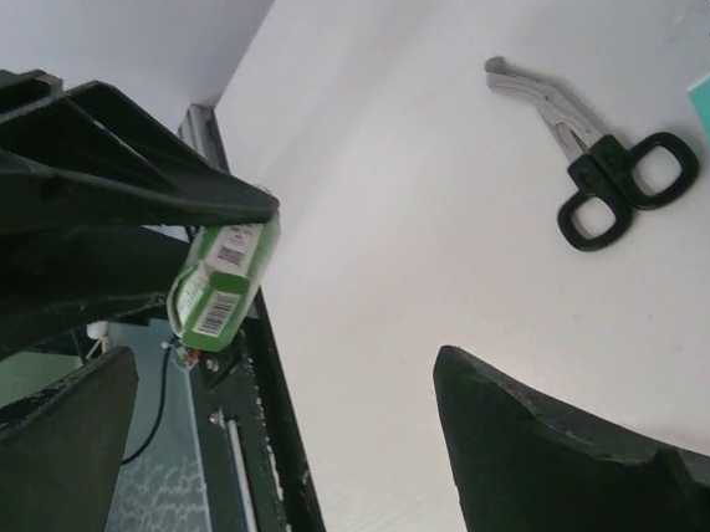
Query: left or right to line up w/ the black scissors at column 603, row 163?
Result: Right
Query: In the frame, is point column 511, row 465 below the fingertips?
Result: Yes
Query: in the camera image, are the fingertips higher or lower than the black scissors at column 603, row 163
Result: Lower
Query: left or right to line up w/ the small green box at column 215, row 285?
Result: Left
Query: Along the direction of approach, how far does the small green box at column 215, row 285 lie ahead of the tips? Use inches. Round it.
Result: 1 inch
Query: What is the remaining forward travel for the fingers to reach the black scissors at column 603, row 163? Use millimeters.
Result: 129 millimeters
